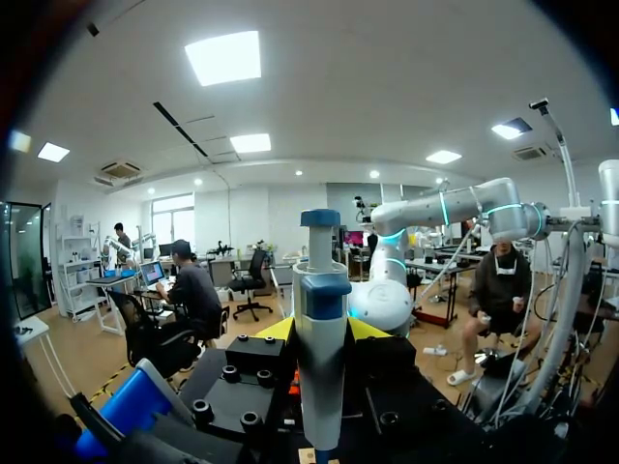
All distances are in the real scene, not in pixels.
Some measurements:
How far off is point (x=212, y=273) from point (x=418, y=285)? 4.11 metres
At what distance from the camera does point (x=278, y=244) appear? 5.17 metres
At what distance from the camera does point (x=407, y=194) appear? 5.96 metres
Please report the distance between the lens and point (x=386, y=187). 5.90 metres
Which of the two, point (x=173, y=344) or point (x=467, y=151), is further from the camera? point (x=467, y=151)
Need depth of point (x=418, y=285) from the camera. 3.83 metres
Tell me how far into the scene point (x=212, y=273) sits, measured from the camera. 3.52 metres
